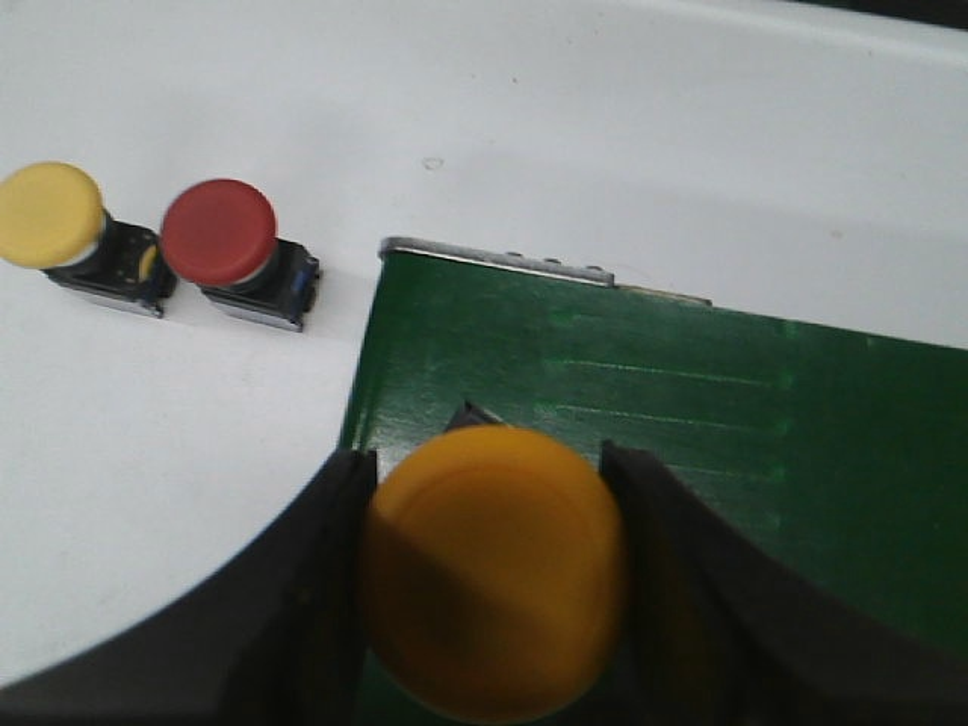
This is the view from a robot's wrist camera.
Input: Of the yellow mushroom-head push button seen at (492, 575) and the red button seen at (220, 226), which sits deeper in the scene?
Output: The red button.
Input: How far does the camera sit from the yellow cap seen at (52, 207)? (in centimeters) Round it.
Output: About 25 cm.
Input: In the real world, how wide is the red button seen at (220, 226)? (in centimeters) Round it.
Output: About 4 cm.
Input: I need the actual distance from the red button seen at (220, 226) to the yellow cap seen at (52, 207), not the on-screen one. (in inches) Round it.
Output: About 2 in.
